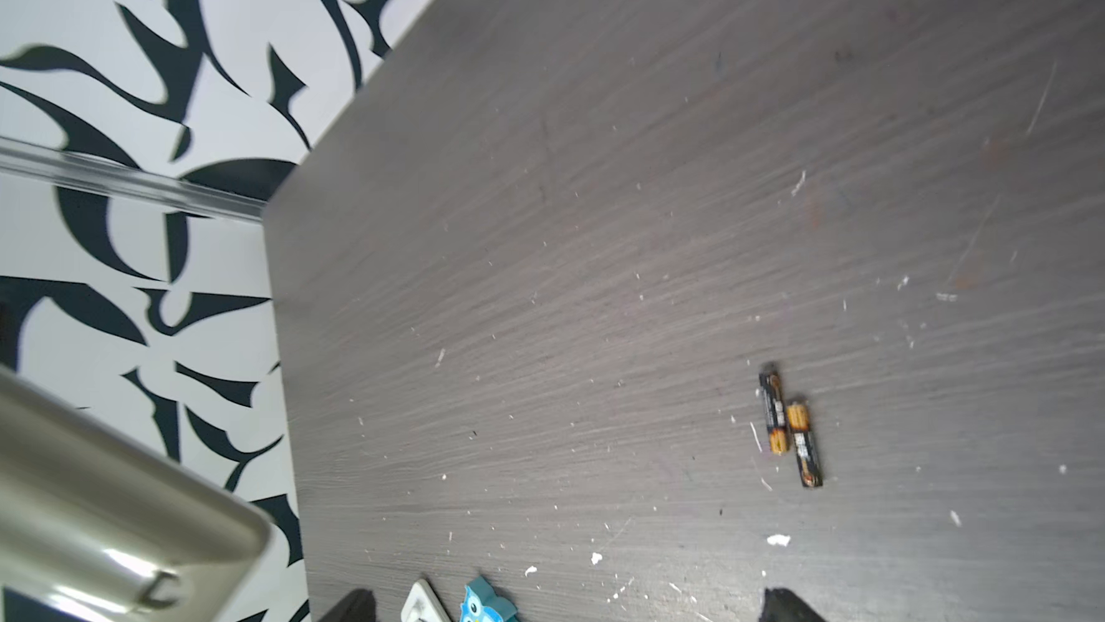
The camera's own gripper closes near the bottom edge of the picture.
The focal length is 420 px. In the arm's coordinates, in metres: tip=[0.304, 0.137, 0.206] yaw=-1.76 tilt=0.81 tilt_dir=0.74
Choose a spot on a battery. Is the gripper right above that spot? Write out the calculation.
Battery: pixel (796, 411)
Going straight down, the gripper lands at: (780, 456)
Offset right in the image: about 0.009 m
Offset up in the image: about 0.026 m
Image right, in the arm's axes = (cos(yaw), sin(yaw)) = (cos(-1.76), sin(-1.76)) = (-0.188, -0.982)
Image up, in the arm's axes = (-sin(yaw), cos(yaw)) = (0.982, -0.188)
Move = offset right * image right + offset up * image up = 0.009 * (-0.188, -0.982) + 0.026 * (0.982, -0.188) = (0.024, -0.014) m
Target = tip + move = (0.304, 0.137) + (0.024, -0.014) = (0.328, 0.123) m
Length of the move = sqrt(0.024^2 + (-0.014)^2) = 0.028 m
Lined up (within 0.02 m)? 0.028 >= 0.02, so no
